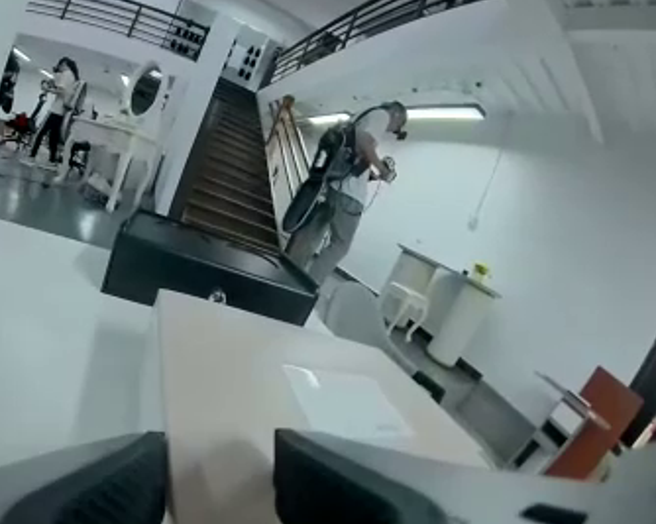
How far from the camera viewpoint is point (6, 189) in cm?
160.5

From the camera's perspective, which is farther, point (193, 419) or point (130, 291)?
point (130, 291)

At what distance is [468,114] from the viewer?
3.033 meters

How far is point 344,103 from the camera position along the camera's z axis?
481.2cm

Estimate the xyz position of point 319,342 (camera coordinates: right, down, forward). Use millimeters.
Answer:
(-4, 52, 193)

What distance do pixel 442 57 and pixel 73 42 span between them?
6.339 meters

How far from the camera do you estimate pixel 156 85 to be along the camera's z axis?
103.38 inches

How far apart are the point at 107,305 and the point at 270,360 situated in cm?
22.4

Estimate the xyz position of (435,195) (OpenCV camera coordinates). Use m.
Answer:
(1.309, -0.799, 3.746)

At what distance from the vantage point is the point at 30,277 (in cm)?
20.8

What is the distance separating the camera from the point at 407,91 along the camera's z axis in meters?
3.829

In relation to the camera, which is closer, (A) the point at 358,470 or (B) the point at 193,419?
(A) the point at 358,470

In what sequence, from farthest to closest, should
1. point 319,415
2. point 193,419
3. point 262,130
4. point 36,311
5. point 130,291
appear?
point 262,130 > point 130,291 > point 36,311 > point 319,415 > point 193,419

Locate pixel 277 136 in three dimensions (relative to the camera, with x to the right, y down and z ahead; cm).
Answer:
(-74.0, -211.5, 481.8)

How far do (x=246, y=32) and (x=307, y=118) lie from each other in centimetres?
387.9

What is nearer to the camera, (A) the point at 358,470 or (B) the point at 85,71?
(A) the point at 358,470

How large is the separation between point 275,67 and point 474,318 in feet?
21.095

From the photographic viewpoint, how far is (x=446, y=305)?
315.9 cm

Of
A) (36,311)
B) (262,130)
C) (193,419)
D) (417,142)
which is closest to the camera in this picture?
(193,419)

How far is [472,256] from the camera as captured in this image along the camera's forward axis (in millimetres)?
3218

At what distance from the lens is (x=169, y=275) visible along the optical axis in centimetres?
28.3

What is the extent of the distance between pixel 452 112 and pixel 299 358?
12.052 ft

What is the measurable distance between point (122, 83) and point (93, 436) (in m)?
7.372
